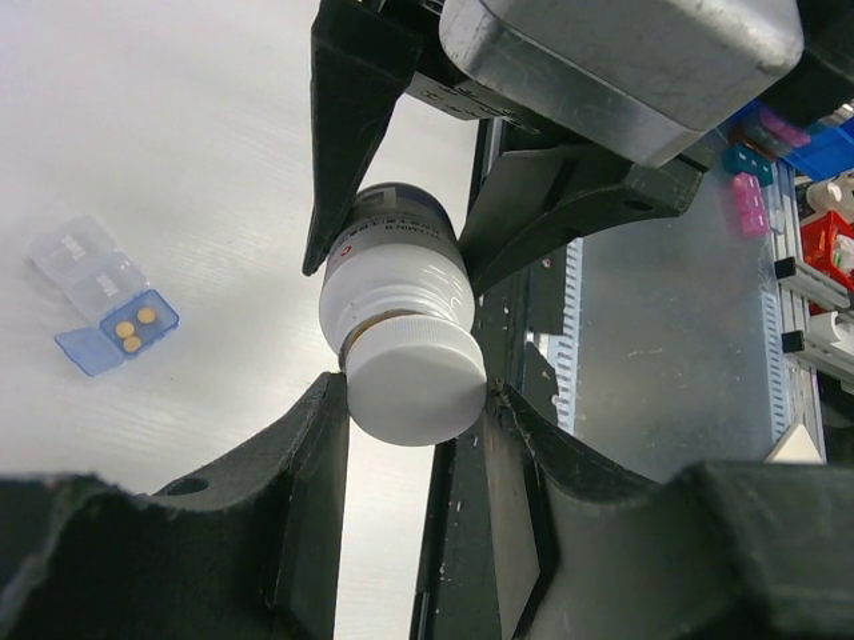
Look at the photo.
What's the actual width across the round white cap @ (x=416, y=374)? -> approx. 3.6 centimeters
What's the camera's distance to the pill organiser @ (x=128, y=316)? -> approx. 32.5 centimeters
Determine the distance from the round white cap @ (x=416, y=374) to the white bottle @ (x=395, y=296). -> approx. 2.5 centimeters
